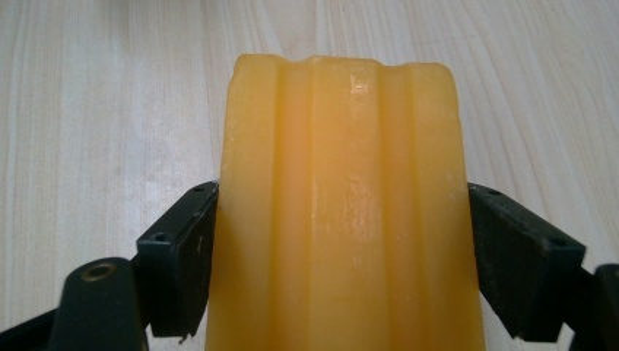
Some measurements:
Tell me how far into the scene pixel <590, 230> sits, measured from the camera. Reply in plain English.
Somewhere near 180 mm.

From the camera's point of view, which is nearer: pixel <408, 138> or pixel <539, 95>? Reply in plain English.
That would be pixel <408, 138>.

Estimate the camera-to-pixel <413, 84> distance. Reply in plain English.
I'd say 92 mm.

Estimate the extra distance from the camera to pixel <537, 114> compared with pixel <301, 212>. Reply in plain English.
115 mm, approximately.

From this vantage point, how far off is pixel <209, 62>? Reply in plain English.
Close to 195 mm.

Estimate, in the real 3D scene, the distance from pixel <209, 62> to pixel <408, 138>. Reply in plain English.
That's roughly 151 mm.

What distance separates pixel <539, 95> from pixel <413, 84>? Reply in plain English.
About 161 mm.

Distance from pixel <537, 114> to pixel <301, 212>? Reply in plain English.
191 mm

